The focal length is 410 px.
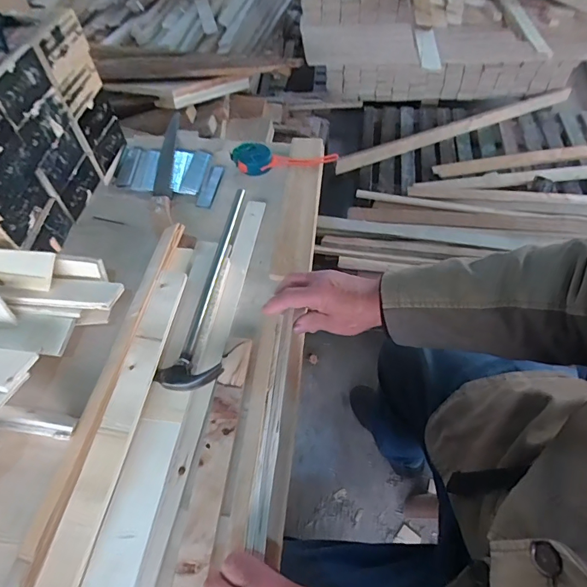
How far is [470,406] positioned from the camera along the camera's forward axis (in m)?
0.54

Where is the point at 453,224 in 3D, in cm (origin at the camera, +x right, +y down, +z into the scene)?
(50.9, -21.7, 130.9)

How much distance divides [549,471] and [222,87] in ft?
4.29

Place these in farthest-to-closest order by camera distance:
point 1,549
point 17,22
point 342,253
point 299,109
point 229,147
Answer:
point 299,109 > point 342,253 > point 229,147 > point 17,22 > point 1,549

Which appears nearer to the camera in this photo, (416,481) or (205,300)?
(205,300)

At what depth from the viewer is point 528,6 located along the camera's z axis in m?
1.49

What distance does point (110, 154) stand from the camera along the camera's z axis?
80.9cm

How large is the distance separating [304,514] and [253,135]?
3.711 feet

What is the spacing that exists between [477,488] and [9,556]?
1.671 feet

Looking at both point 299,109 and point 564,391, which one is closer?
point 564,391

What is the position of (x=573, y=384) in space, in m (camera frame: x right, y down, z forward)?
(0.363, 0.119, 0.519)

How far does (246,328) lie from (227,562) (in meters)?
0.31

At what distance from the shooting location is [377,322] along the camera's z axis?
495mm

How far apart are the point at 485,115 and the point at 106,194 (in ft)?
5.02

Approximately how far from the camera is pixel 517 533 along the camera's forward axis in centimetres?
28.8

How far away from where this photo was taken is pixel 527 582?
0.27m

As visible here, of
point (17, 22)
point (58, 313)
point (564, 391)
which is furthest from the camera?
point (17, 22)

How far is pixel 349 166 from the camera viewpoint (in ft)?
5.10

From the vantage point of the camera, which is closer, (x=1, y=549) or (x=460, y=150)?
(x=1, y=549)

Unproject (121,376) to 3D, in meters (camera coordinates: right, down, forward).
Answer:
(-0.203, 0.099, 0.478)

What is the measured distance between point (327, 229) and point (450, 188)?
471 millimetres

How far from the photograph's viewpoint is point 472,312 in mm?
442

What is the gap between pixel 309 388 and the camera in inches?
46.78
